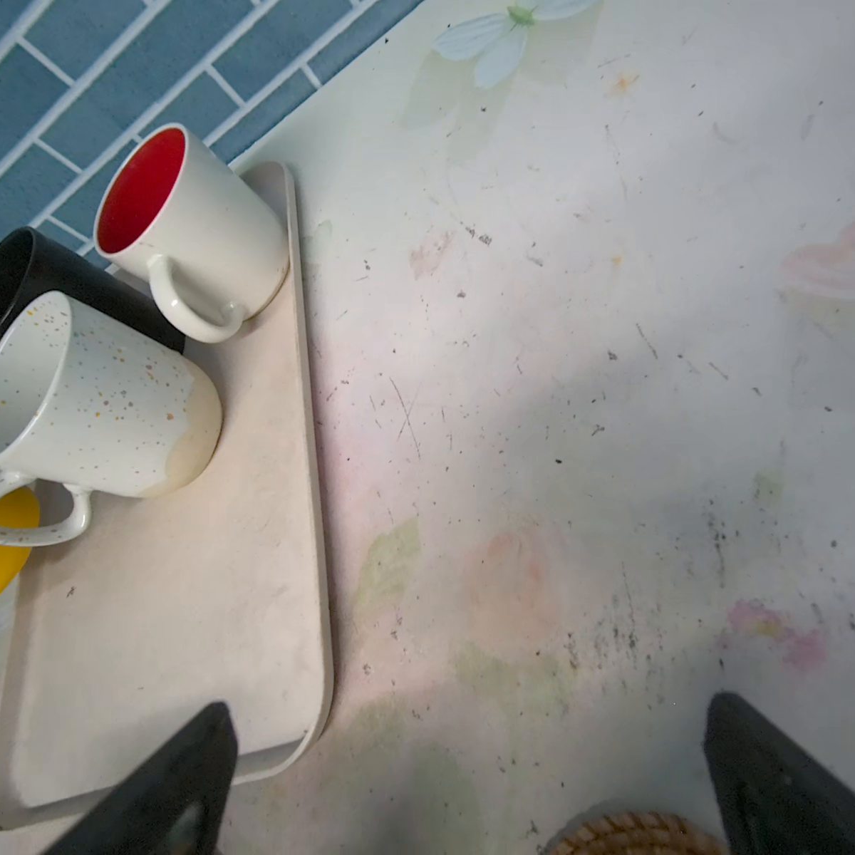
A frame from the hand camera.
how should u move the fingers to reach the red-lined white mug near (x=189, y=229) (side, height, depth)
Answer in centimetres. Round it.
left by 15, then up by 7, then forward by 23
Find the distance between the tray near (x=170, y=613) and the camera. Answer in centimetres. Round it. Just the number.
28
Determine whether the tray is positioned to the right of the gripper in the frame.
nope
How far is the speckled cream mug near (x=94, y=411) laterally from where the fingertips are (centimetres)? Round it.
left by 18
In gripper-forward terms, how far away is the black cup near (x=33, y=265) from the tips (centimetres)? Round it. Just the number.
24
